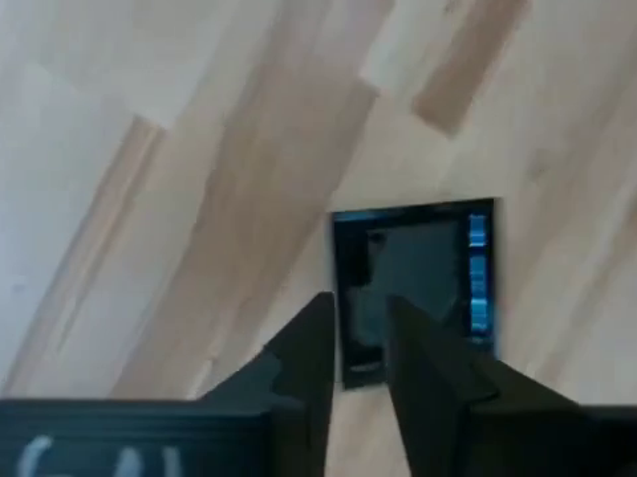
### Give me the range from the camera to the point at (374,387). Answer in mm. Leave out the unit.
164

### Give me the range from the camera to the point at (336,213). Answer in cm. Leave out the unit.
15.1

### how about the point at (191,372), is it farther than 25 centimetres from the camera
nope

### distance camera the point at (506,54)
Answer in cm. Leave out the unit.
15.8

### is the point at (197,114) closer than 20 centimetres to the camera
yep

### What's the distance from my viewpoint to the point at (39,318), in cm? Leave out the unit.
13.4

